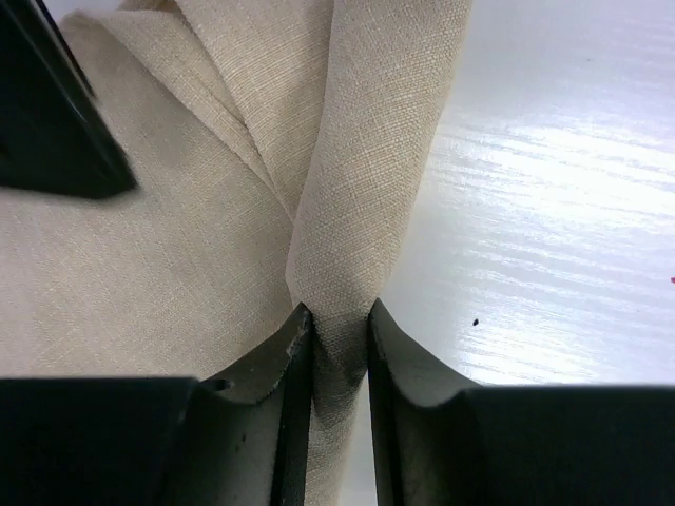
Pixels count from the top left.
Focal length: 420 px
Left or right of the claw is the black slab @ <53, 116>?
left
